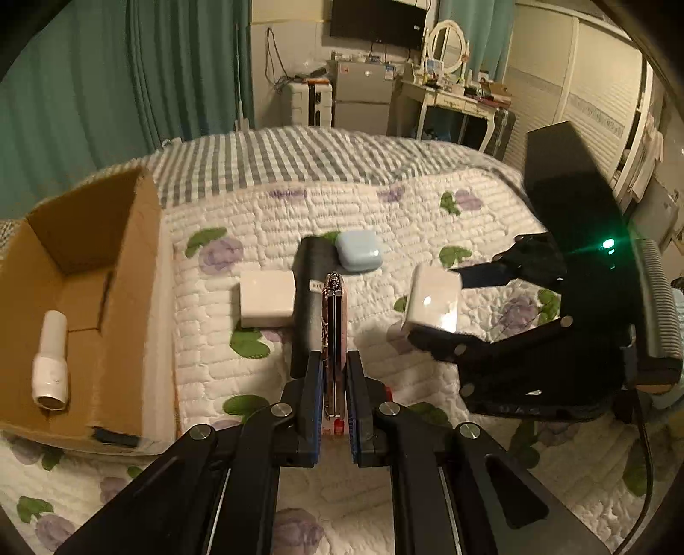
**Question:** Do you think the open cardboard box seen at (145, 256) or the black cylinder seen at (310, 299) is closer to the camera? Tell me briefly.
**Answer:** The open cardboard box, it seems.

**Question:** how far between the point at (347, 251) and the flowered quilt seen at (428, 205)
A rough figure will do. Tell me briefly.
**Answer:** Looks like 14 cm.

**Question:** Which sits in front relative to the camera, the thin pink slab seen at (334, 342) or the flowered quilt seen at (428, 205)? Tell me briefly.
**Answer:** Looks like the thin pink slab.

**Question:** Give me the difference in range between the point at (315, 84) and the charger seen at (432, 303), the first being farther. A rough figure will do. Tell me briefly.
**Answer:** 107 cm behind.

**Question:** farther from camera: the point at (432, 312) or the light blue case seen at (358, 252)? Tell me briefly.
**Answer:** The farther one is the light blue case seen at (358, 252).

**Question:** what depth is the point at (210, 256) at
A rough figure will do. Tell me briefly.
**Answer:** Approximately 25 cm.

